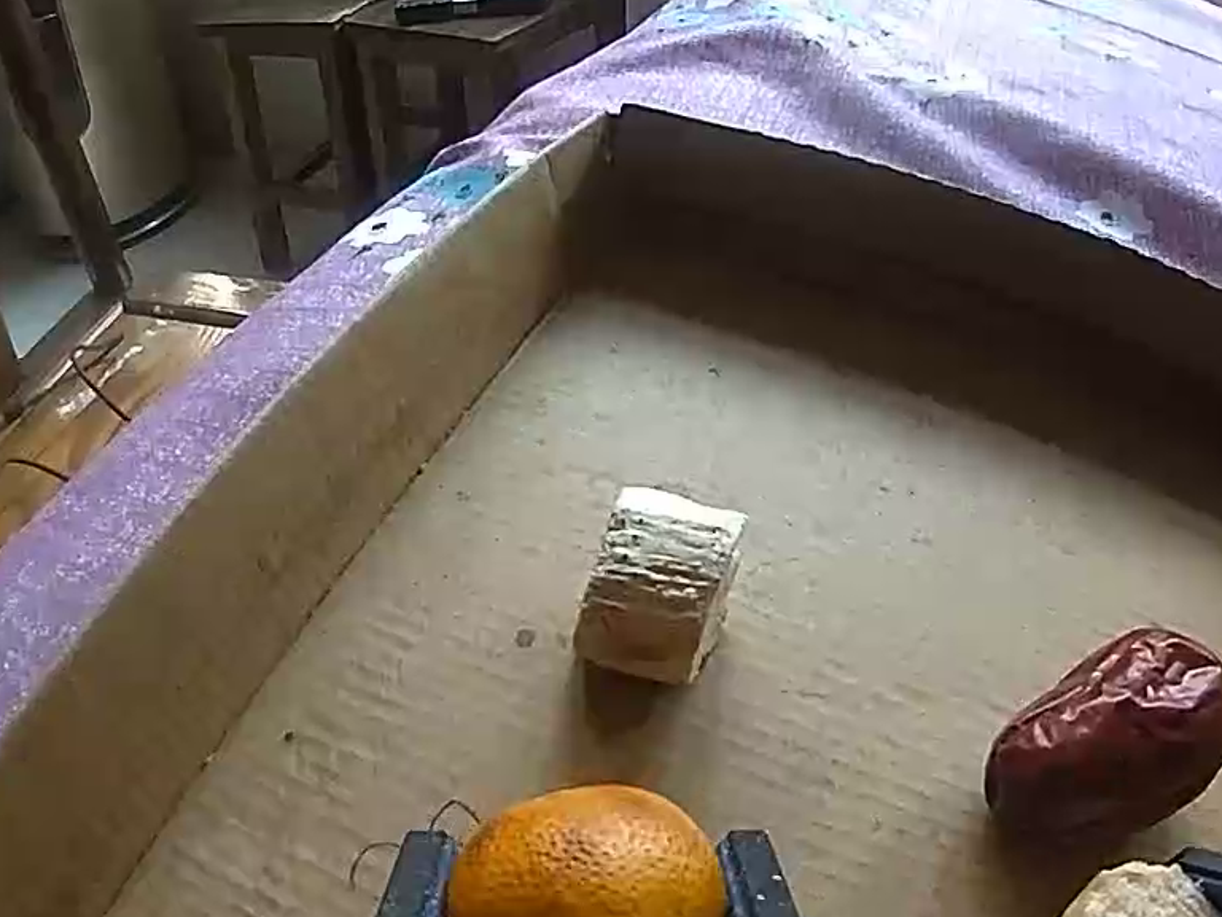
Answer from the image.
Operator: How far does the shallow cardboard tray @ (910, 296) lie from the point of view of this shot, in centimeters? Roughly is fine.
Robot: Approximately 23 cm.
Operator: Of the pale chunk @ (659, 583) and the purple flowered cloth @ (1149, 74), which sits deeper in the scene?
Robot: The purple flowered cloth is more distant.
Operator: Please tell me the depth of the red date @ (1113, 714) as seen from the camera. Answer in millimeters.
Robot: Close to 136 mm.
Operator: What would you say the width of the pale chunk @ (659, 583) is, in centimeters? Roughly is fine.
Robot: My estimate is 2 cm.
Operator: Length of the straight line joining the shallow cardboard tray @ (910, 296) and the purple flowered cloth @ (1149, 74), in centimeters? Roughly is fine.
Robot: Just about 32 cm.
